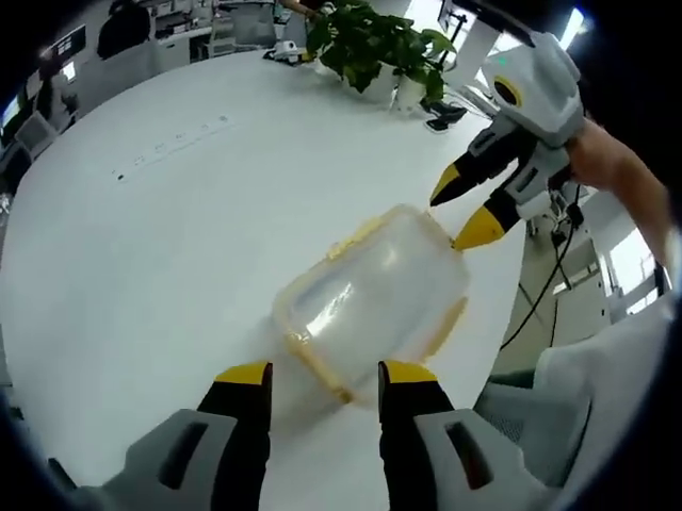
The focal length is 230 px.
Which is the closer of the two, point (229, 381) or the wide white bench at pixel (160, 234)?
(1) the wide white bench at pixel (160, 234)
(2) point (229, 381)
(2) point (229, 381)
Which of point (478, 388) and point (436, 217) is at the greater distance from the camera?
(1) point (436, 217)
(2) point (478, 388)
(1) point (436, 217)
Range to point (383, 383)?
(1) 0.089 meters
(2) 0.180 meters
(1) 0.089 meters
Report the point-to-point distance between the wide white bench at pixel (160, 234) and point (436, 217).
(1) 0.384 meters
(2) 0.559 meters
(1) 0.384 meters
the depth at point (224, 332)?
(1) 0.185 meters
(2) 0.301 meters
(1) 0.185 meters
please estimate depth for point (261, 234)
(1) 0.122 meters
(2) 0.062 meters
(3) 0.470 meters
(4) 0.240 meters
(4) 0.240 meters
